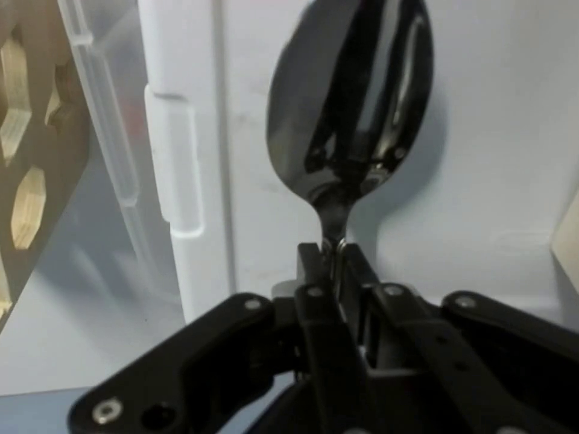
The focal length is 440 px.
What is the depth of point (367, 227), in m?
0.20
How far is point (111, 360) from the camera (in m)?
0.46
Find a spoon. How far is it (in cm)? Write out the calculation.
Position in the image: (353, 74)
Edge pixels: (268, 106), (409, 150)
Apparent span = √((409 − 268)² + (150 − 106)²) = 148 px
Real span ≈ 5.0 cm
Depth = focal length × real span ÷ apparent span = 440 × 5.0 ÷ 148 = 14.9 cm
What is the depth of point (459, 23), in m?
0.14
